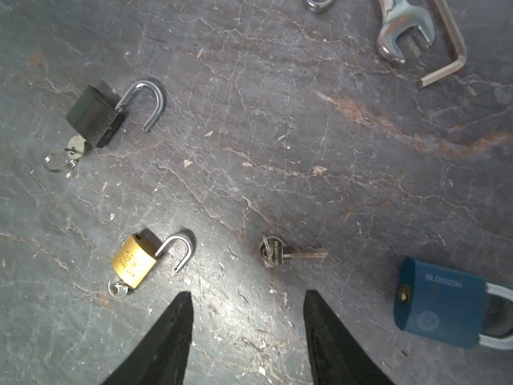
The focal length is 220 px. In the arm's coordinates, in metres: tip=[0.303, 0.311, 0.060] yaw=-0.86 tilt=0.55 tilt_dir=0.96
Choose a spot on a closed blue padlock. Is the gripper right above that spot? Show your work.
Closed blue padlock: pixel (439, 303)
Spot straight below the gripper: (257, 271)
Offset right in the image ≈ 0.098 m
Offset up in the image ≈ -0.006 m
Image right, in the arm's axes = (cos(yaw), sin(yaw)) = (cos(-0.86), sin(-0.86)) = (0.652, -0.758)
Image up, in the arm's axes = (-sin(yaw), cos(yaw)) = (0.758, 0.652)
Move = offset right × image right + offset up × image up = 0.098 × (0.652, -0.758) + (-0.006) × (0.758, 0.652) = (0.059, -0.078) m
New position = tip + move = (0.303, 0.311) + (0.059, -0.078) = (0.362, 0.233) m
Distance to move = √(0.059² + (-0.078)²) = 0.098 m
Lined up (within 0.02 m)? 0.098 ≥ 0.02, so no
